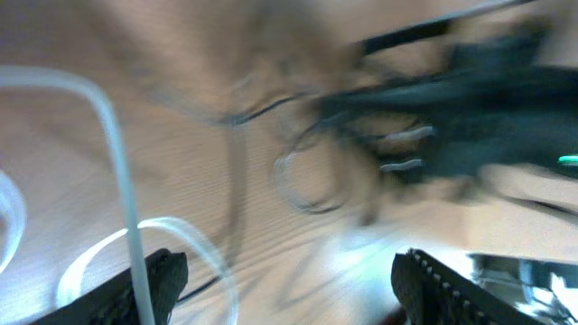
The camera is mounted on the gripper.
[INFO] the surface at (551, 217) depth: 724 mm
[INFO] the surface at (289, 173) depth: 373 mm
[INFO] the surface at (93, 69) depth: 231 mm
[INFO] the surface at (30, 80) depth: 203 mm
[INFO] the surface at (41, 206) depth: 202 mm
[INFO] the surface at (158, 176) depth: 259 mm
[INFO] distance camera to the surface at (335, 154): 445 mm
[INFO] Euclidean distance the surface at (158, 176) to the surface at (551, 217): 904 mm
